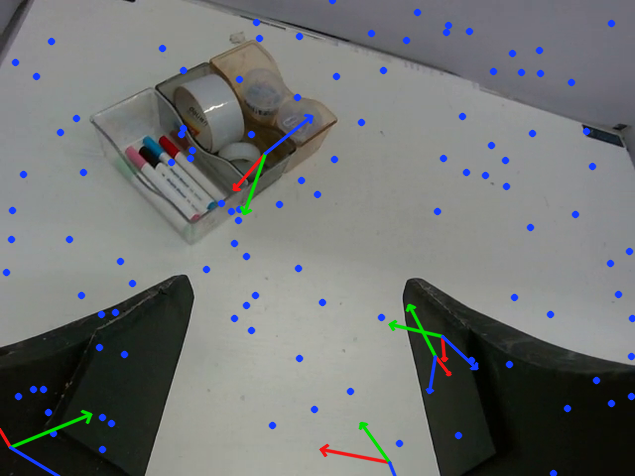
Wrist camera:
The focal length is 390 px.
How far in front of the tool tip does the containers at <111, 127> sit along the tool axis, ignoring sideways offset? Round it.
0.28 m.
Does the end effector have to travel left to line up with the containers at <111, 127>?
yes
